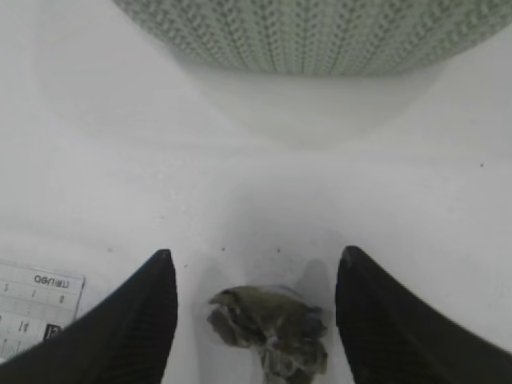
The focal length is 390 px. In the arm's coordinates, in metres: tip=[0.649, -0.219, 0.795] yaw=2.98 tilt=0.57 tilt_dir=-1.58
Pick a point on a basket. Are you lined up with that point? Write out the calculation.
Basket: at (312, 36)
Where the gripper would land: (257, 255)
Offset right in the image ≈ 0.018 m
Offset up in the image ≈ 0.061 m
Image right, in the arm's axes = (cos(yaw), sin(yaw)) = (cos(2.98), sin(2.98)) = (-0.987, 0.161)
Image up, in the arm's axes = (-sin(yaw), cos(yaw)) = (-0.161, -0.987)
Move = offset right · image right + offset up · image up = 0.018 · (-0.987, 0.161) + 0.061 · (-0.161, -0.987) = (-0.028, -0.057) m
New position = tip + move = (0.649, -0.219) + (-0.028, -0.057) = (0.621, -0.276) m
Length of the move = √((-0.028)² + (-0.057)²) = 0.064 m
Lined up (within 0.02 m)? 0.064 ≥ 0.02, so no
